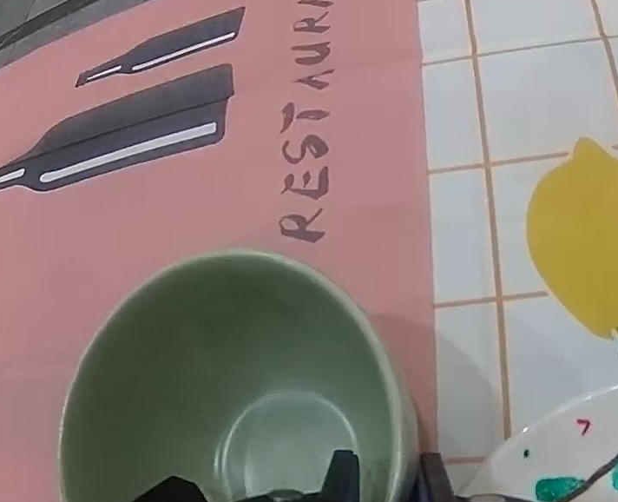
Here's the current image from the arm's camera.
Operator: Tell me how far into the scene the spot at pixel (68, 122) sits, measured from the camera.
A: 319 mm
B: 67 mm
C: 147 mm
Robot: A
Operator: the depth at the spot at pixel (27, 388)?
A: 167 mm
B: 110 mm
C: 254 mm
D: 73 mm
Robot: C
Operator: Tell me how far into the scene the spot at pixel (127, 128) sits, measured from the camera.
A: 1091 mm
B: 294 mm
C: 705 mm
D: 455 mm
Robot: B
Operator: What is the distance between the camera and the spot at pixel (444, 111)?
A: 44 mm
B: 132 mm
C: 76 mm
D: 229 mm
Robot: D
Operator: am i right that the spot at pixel (459, 150) is further from camera than the spot at pixel (496, 368)
A: Yes
B: No
Robot: A
Operator: What's the depth to the spot at pixel (220, 452)?
A: 323 mm
B: 177 mm
Robot: B
Operator: Give an estimate of the distance between the spot at pixel (459, 150) and the spot at pixel (68, 122).
A: 1243 mm
B: 205 mm
C: 374 mm
D: 682 mm
Robot: B
Operator: How far do you reckon the spot at pixel (496, 368) is from the spot at pixel (444, 111)?
A: 50 mm
B: 97 mm
C: 26 mm
Robot: B
